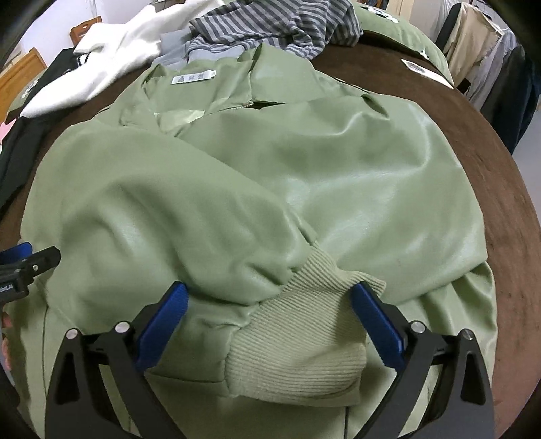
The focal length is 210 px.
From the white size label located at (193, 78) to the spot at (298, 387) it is 32.2 cm.
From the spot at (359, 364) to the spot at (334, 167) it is 12.9 cm.
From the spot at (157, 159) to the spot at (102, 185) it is 4.1 cm.
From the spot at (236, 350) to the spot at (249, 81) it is 23.7 cm.
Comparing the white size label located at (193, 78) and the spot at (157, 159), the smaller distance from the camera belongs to the spot at (157, 159).
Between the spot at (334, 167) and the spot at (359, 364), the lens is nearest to the spot at (359, 364).
